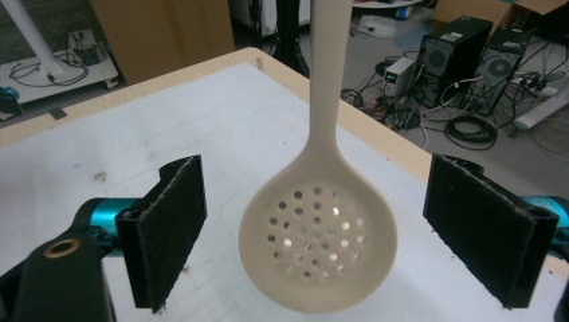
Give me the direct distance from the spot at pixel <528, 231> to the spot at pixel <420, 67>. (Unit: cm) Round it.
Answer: ~165 cm
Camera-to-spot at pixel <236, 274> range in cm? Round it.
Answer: ~29 cm
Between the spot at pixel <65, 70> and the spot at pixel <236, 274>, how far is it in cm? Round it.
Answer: ~231 cm
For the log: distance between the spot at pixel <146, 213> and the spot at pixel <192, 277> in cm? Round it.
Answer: ~26 cm
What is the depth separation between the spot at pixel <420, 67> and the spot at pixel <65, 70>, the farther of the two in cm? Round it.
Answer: ~46 cm
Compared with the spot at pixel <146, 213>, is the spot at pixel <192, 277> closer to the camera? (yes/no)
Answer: no
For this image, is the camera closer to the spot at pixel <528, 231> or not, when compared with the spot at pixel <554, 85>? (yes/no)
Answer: yes
